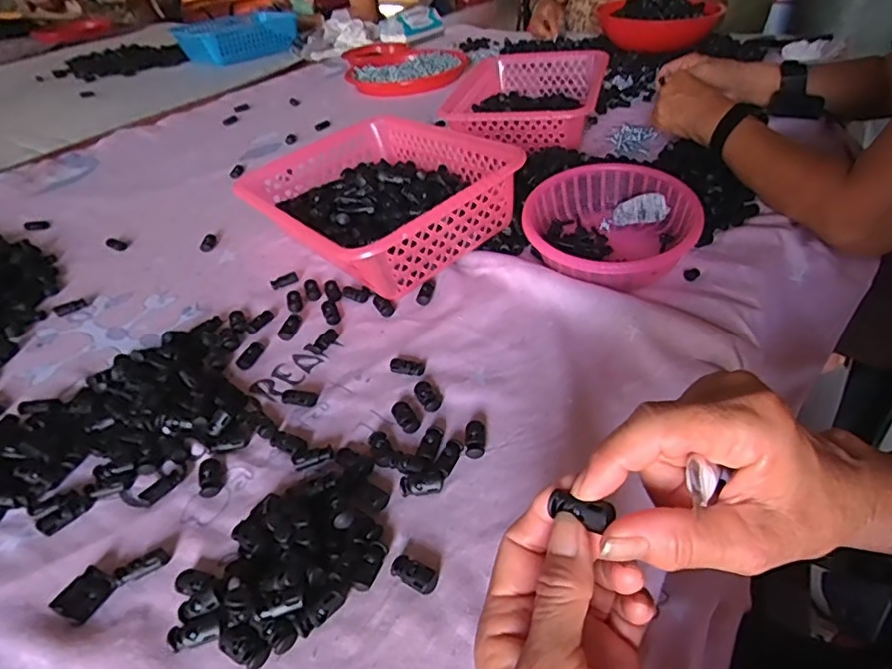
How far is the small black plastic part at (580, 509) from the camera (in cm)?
23.6
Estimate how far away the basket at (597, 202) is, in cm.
56.9
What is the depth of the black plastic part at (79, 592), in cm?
33.6
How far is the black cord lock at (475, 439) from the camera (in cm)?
40.8
